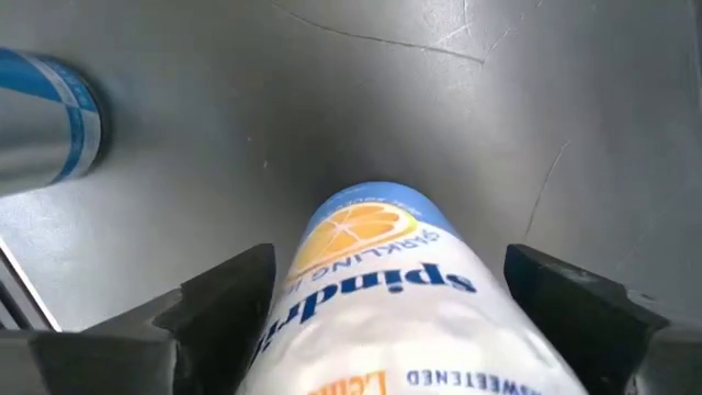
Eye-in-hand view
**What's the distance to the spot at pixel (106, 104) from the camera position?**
15.2 cm from the camera.

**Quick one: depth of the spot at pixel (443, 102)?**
Roughly 15.2 cm.

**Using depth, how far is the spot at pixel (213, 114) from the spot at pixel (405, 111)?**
About 8.3 cm, straight-line.

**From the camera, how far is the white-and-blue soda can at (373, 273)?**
Looks like 7.2 cm.

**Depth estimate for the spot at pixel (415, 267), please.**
Estimated at 7.3 cm.

